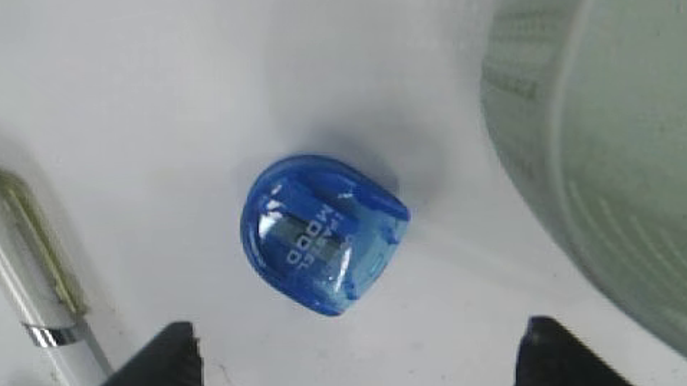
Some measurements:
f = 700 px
how much further forward from the jaw tips to the blue pencil sharpener
I need it in meters.
0.059 meters.

Lateral offset, tool tip to the blue pencil sharpener? I need it in meters.
Left 0.008 meters.

